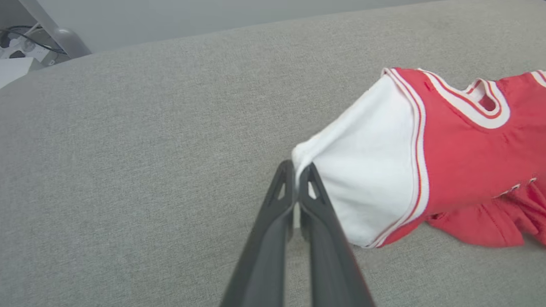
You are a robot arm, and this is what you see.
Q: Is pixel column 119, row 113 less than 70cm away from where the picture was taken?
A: yes
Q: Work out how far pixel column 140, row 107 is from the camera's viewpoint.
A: 30.8cm
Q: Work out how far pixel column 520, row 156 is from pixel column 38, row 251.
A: 49.4cm
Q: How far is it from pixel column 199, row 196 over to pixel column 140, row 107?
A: 13.8cm
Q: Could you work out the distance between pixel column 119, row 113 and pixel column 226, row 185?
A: 16.3cm
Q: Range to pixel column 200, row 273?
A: 23.7cm
